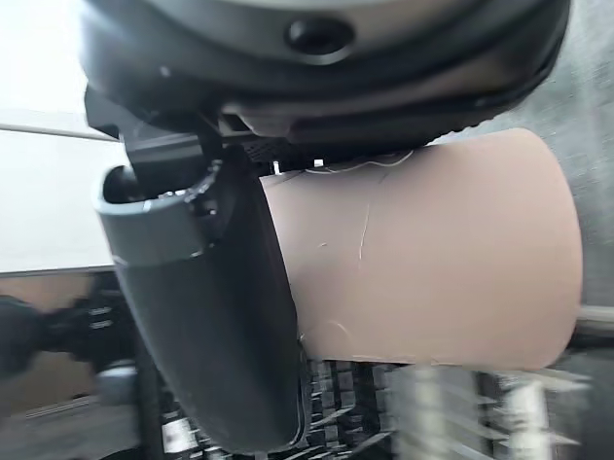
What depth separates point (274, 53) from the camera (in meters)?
0.044

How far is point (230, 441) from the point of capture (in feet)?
0.237

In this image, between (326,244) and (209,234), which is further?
(326,244)

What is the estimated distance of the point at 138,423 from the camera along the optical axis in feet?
0.682

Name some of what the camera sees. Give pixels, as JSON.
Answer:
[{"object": "cup wall", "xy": [433, 260]}]

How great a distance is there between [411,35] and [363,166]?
41mm

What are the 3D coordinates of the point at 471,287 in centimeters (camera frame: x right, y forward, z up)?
(4.1, 7.2, -1.4)

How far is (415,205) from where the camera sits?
75 millimetres

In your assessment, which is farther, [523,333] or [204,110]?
[523,333]

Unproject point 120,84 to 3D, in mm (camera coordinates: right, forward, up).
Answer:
(-29, 46, 23)

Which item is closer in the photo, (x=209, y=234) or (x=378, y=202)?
(x=209, y=234)

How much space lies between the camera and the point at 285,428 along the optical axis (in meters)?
0.074

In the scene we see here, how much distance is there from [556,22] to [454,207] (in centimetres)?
3.9

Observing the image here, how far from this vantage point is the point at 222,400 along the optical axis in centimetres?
6.5

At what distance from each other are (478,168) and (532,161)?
0.013 meters

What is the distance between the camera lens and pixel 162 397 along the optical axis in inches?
8.62

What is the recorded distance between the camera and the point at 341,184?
82 mm
